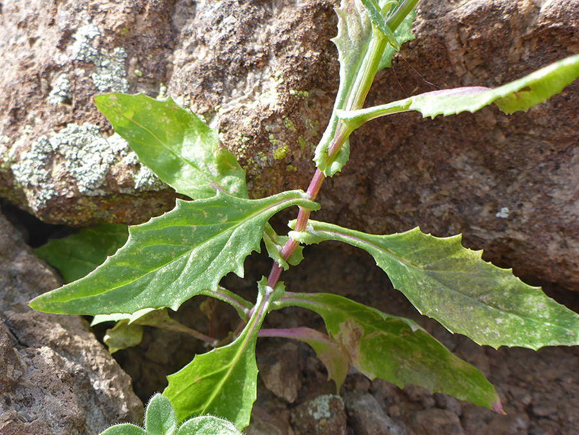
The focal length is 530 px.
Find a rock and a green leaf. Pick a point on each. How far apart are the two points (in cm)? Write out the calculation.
Rock: pixel (281, 370), depth ≈ 17.4 cm
Green leaf: pixel (174, 256), depth ≈ 13.0 cm
Difference across the image ≈ 4.8 cm
Depth difference = 17.4 - 13.0 = 4.4 cm
Straight-line distance = sqrt(difference across the image^2 + depth difference^2) = sqrt(4.8^2 + 4.4^2) = 6.5 cm
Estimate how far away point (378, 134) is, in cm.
17.2
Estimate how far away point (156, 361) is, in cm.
17.7
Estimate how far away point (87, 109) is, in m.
0.160
